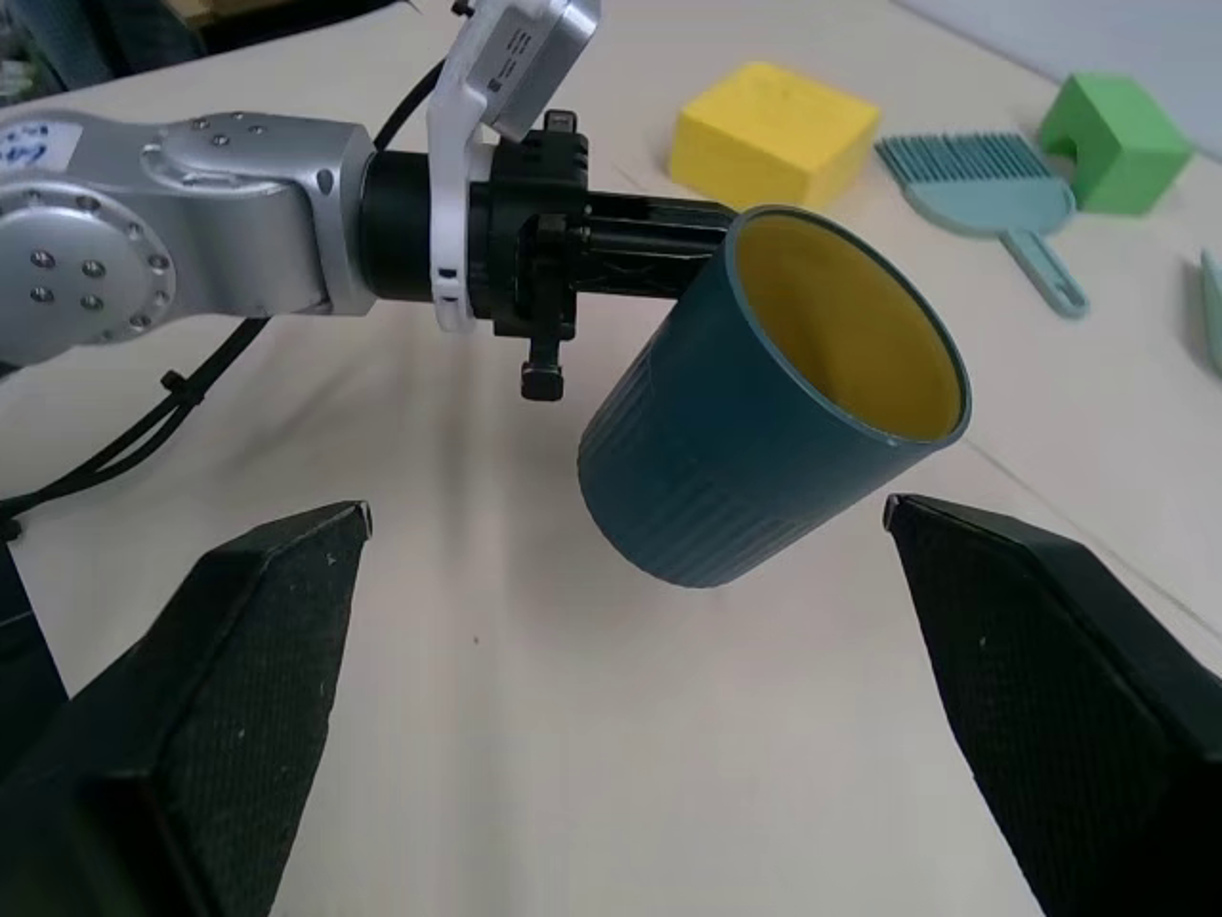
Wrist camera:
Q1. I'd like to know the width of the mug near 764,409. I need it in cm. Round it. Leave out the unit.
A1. 7

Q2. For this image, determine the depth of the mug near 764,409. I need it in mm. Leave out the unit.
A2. 171

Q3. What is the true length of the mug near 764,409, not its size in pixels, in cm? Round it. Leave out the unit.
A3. 11

